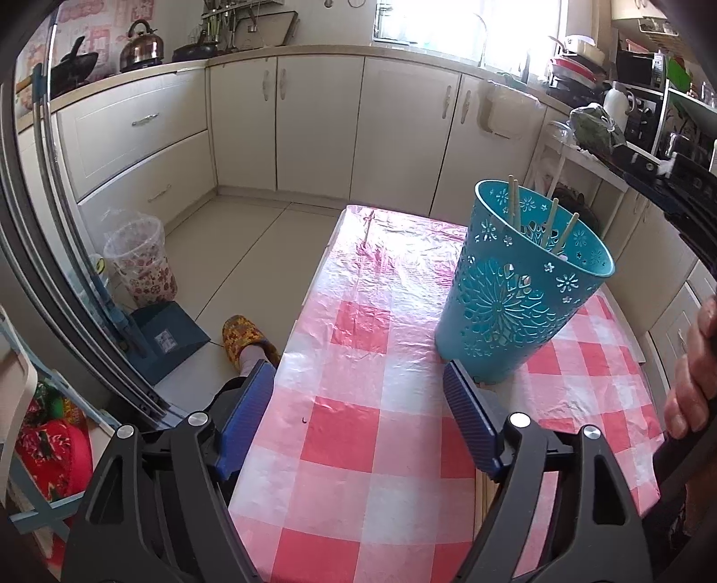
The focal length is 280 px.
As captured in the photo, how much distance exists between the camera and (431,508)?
0.511 feet

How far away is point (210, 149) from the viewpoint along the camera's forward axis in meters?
1.127

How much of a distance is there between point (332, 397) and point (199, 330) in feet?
2.261

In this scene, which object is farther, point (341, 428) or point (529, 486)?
point (341, 428)

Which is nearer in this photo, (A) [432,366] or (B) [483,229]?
(B) [483,229]

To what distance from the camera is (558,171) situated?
69.4 cm

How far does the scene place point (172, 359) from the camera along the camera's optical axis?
0.631 meters

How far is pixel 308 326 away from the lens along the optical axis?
268 mm

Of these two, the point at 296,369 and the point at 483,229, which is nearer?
the point at 483,229

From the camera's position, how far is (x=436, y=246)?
39.9 centimetres

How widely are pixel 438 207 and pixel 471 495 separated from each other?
3.855ft

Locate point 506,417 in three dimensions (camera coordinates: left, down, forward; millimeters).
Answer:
(-49, 41, 74)

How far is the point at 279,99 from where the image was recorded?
94.5 centimetres

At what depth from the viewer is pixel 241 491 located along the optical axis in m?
0.146

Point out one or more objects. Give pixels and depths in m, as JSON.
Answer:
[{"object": "teal perforated holder", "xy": [516, 287], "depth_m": 0.161}, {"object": "bin", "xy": [139, 256], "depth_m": 0.614}, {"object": "dustpan", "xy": [166, 341], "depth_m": 0.682}, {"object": "patterned slipper", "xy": [242, 337], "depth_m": 0.664}, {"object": "red-and-white checked tablecloth", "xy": [359, 440], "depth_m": 0.195}]

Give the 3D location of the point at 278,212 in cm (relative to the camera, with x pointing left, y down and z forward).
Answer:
(37.7, -38.6, 127.1)

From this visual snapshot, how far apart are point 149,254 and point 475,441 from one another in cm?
87.9

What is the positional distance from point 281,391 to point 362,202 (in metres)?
1.144
